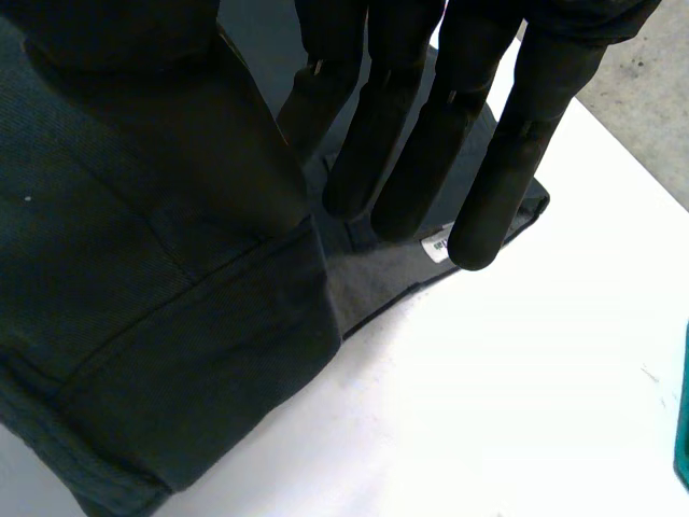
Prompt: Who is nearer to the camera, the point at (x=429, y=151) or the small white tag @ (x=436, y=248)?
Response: the point at (x=429, y=151)

